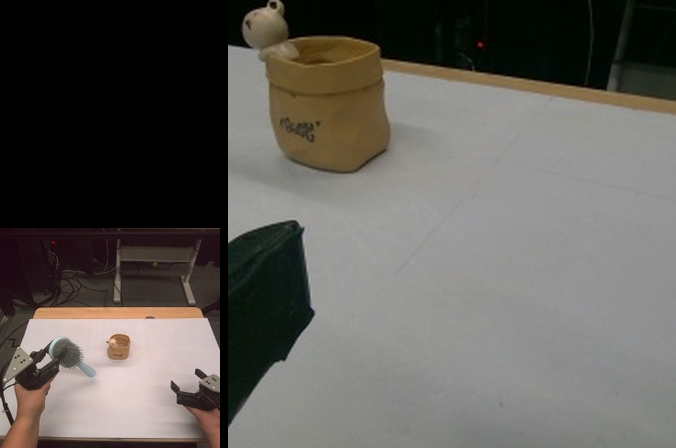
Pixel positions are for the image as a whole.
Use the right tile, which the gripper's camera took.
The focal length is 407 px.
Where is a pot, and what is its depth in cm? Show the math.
Location: (327, 103)
Endpoints: (269, 111), (384, 98)
Apparent span = sqrt((384 - 269)^2 + (111 - 98)^2) = 116 px
True span ≈ 8.0 cm
Distance = focal length * true span / apparent span = 407 * 8.0 / 116 = 28.1 cm
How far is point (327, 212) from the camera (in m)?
0.253
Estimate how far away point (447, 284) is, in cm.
20.3
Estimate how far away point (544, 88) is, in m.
0.486
